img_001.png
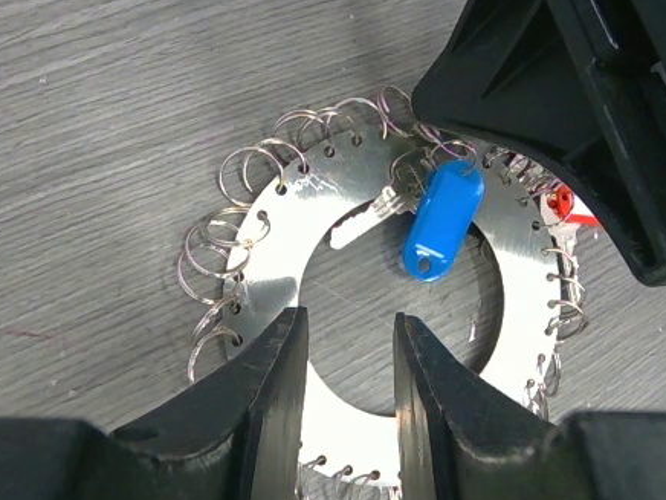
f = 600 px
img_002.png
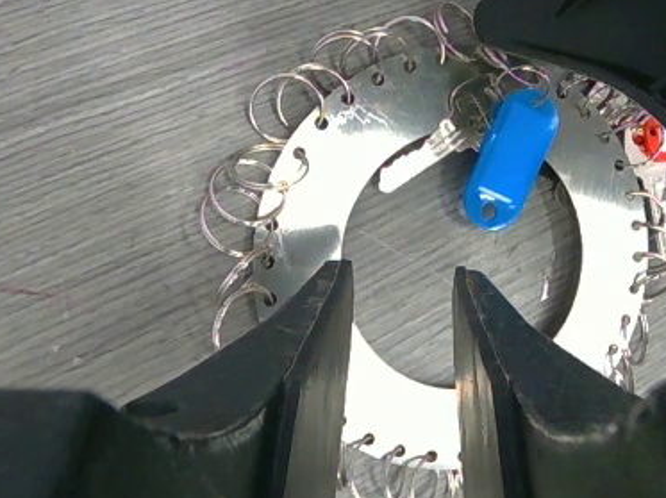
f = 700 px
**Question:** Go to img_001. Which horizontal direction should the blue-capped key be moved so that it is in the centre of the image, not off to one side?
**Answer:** left

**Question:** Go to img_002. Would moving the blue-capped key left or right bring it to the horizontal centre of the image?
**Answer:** left

